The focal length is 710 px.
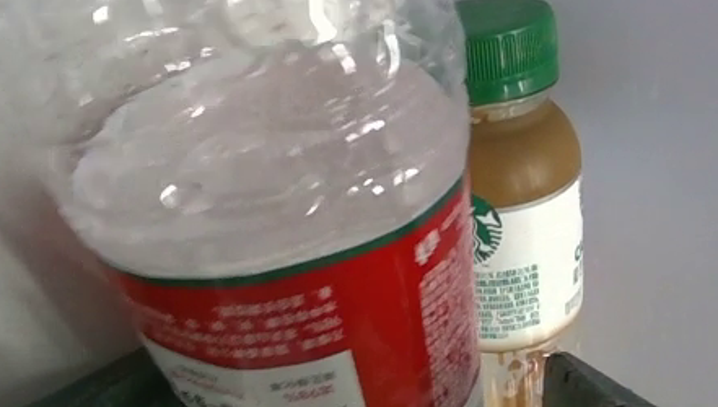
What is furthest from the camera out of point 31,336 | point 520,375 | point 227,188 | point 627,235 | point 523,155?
point 627,235

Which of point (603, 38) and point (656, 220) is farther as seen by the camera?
point (656, 220)

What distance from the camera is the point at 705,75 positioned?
0.189 m

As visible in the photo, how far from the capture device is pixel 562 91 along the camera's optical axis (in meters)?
0.215

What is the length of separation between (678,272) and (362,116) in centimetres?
16.8

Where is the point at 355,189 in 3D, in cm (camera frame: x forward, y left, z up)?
(9.8, 0.0, 0.2)

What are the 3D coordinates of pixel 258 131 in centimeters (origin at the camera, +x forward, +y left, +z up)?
(9.8, 1.4, 1.0)

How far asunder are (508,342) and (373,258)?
114 mm

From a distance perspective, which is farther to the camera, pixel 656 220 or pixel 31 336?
pixel 656 220

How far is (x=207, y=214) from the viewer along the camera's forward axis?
0.095 metres

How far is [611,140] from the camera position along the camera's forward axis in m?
0.215

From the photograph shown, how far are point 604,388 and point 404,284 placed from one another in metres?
0.039

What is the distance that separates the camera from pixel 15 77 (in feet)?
0.391

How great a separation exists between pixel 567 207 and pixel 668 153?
4.1 cm

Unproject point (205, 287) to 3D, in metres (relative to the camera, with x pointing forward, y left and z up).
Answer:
(0.096, 0.021, -0.012)

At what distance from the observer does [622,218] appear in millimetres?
228

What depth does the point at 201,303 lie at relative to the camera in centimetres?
9.9

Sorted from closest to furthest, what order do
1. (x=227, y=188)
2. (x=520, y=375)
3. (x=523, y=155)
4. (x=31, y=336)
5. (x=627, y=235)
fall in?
(x=227, y=188), (x=31, y=336), (x=523, y=155), (x=520, y=375), (x=627, y=235)

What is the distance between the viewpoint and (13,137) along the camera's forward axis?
0.120 metres

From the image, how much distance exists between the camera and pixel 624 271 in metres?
0.238

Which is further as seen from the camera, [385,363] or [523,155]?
[523,155]

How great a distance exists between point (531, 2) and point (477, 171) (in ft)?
0.152
